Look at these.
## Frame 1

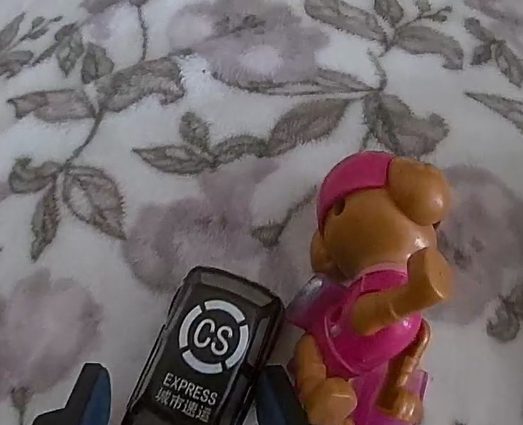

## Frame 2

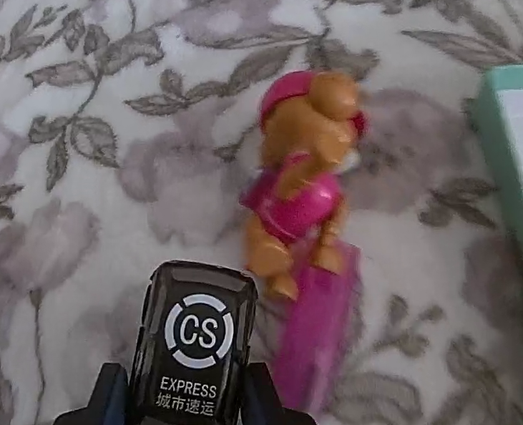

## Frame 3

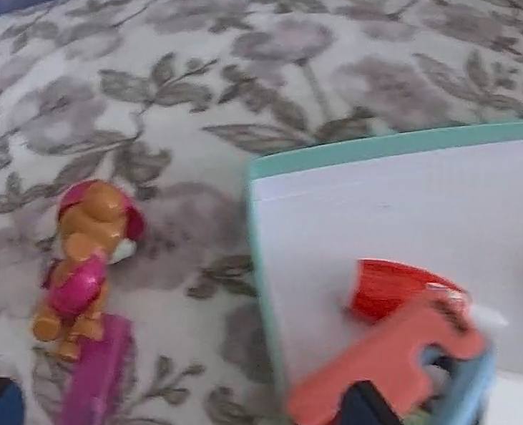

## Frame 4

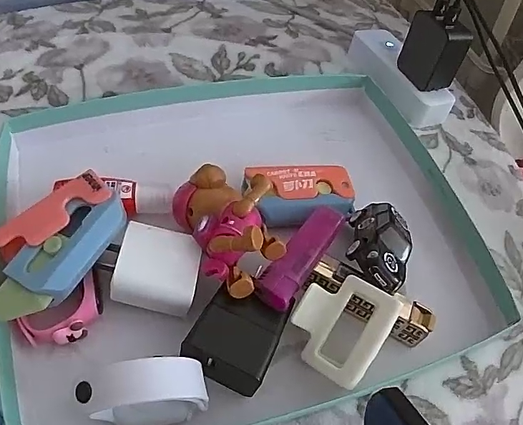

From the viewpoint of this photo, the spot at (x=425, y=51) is 0.34 m away.
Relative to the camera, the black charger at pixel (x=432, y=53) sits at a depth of 0.34 m.
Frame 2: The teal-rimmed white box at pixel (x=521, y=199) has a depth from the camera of 0.13 m.
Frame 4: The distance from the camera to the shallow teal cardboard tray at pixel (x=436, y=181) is 0.30 m.
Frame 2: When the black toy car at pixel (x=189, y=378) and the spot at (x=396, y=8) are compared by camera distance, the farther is the spot at (x=396, y=8).
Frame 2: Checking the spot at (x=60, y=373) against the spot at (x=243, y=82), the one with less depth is the spot at (x=60, y=373).
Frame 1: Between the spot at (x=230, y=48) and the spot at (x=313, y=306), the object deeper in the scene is the spot at (x=230, y=48).
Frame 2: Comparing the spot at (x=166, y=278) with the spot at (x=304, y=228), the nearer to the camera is the spot at (x=166, y=278).
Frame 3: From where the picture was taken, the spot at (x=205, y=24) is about 0.30 m away.
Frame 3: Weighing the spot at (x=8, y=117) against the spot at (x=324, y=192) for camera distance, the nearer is the spot at (x=324, y=192).
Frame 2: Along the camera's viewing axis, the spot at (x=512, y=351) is 0.14 m out.
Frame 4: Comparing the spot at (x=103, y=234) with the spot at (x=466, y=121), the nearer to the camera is the spot at (x=103, y=234).
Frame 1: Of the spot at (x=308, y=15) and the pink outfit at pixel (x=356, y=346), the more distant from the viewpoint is the spot at (x=308, y=15).
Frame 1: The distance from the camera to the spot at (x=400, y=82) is 0.17 m.
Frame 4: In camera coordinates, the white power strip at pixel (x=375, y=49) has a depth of 0.40 m.
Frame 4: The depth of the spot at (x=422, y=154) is 0.31 m.
